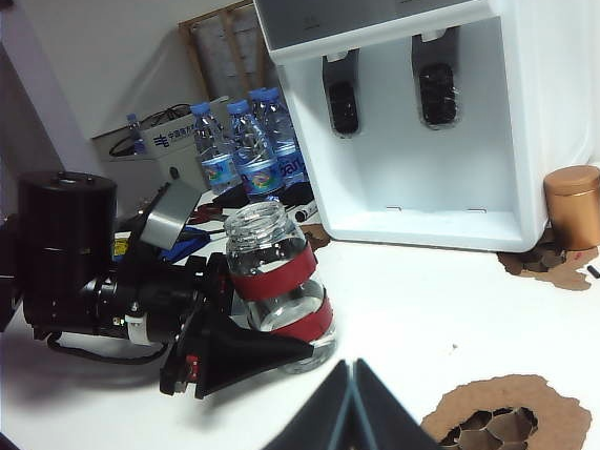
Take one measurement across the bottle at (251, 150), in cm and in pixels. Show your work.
Real span ~ 6.5 cm
Edges: (233, 157), (270, 144)
Span in the image = sqrt((270 - 233)**2 + (157 - 144)**2) = 39 px
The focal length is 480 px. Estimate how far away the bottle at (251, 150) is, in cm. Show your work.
Distance = focal length * real span / span in the image = 480 * 6.5 / 39 = 80.0 cm
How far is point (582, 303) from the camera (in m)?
0.370
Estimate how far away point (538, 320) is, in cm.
36.5
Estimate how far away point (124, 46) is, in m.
2.357
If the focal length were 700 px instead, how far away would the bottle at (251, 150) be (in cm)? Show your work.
Distance = focal length * real span / span in the image = 700 * 6.5 / 39 = 116.7 cm
